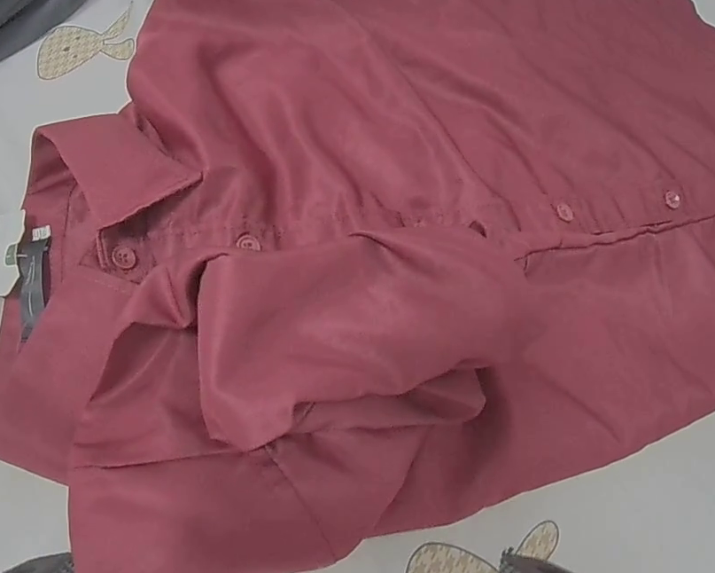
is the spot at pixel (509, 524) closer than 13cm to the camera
no
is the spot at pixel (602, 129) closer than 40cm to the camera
yes
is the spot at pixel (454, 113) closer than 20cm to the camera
no
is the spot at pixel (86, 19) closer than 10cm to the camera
no
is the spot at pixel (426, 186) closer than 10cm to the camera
no
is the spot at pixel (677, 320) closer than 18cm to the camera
no
